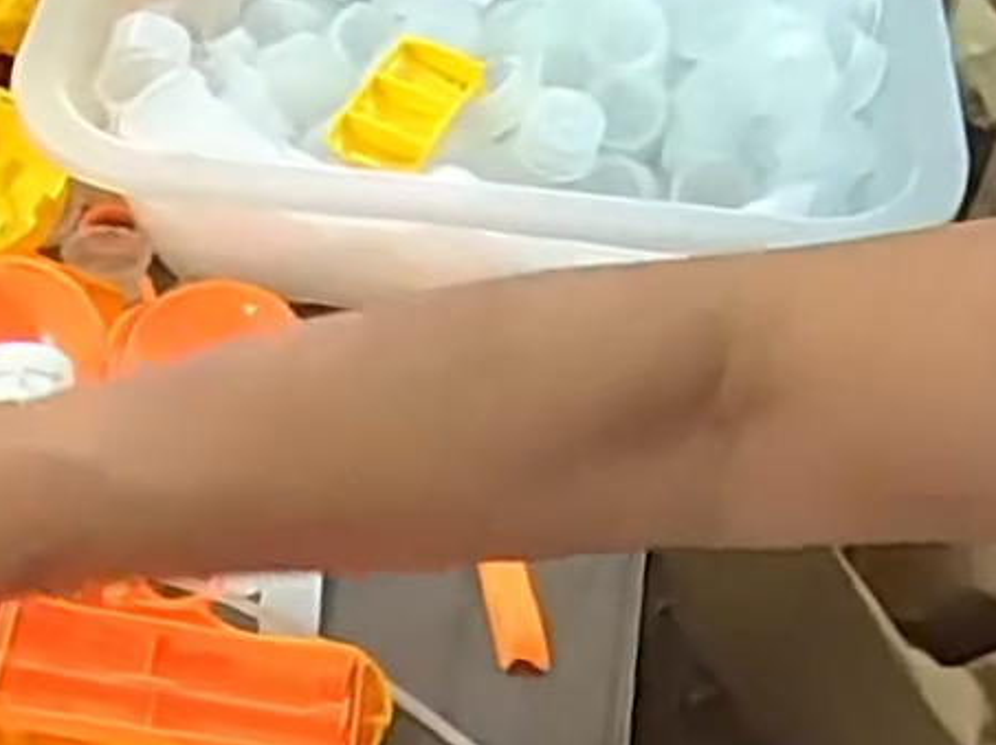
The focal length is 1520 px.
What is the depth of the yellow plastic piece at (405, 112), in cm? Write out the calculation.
Endpoints: (450, 47), (361, 167)
Real size ~ 5.0 cm
Size in the image = sqrt((450 - 361)**2 + (167 - 47)**2) = 149 px
Depth = focal length * real size / size in the image = 1520 * 5.0 / 149 = 51.0 cm
